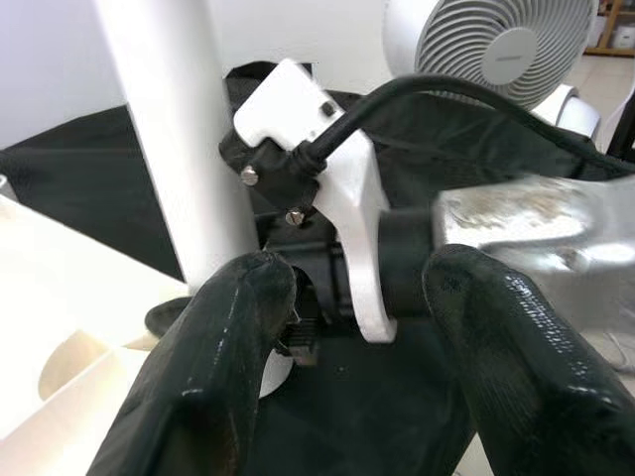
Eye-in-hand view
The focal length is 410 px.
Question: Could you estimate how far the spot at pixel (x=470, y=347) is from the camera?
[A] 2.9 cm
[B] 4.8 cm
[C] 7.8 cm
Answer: [C]

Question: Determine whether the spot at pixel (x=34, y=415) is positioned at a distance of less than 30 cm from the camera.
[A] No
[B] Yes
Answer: [B]

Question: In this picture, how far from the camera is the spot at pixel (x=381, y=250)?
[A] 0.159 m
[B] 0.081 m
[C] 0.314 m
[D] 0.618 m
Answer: [A]

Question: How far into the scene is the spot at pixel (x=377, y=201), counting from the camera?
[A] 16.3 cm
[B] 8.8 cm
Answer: [A]

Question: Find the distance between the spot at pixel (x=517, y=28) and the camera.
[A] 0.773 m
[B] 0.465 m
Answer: [B]

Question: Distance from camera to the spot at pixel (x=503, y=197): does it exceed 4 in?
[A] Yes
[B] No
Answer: [A]

